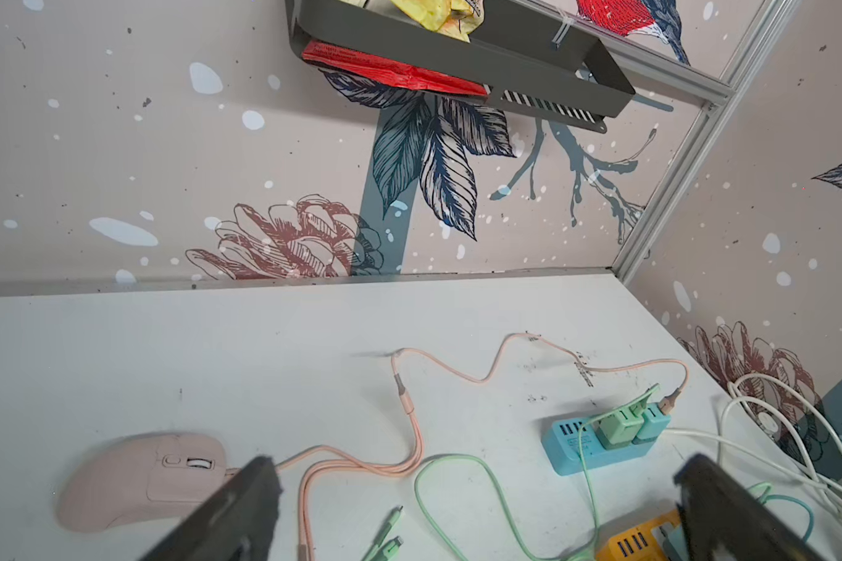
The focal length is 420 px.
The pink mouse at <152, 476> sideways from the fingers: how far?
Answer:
left 0.255 meters
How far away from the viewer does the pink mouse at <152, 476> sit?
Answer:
~0.327 meters
